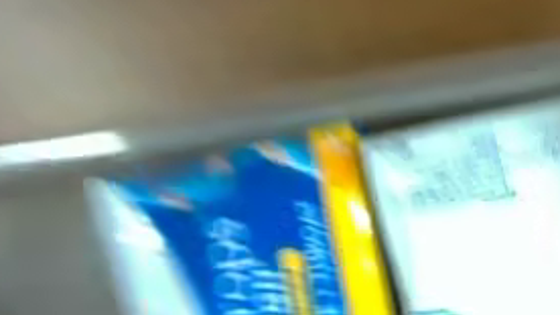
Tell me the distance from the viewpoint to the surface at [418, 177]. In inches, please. Maybe 6.9 in.
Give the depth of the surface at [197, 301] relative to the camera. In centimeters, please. The surface at [197, 301] sits about 19.7 cm away.
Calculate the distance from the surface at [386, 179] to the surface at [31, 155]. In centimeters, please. Roughly 14.0 cm in a straight line.
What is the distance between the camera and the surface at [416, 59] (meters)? 0.215 m or so.
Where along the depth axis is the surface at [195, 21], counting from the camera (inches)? Somewhere near 9.3 in.
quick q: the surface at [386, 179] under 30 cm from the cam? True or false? true
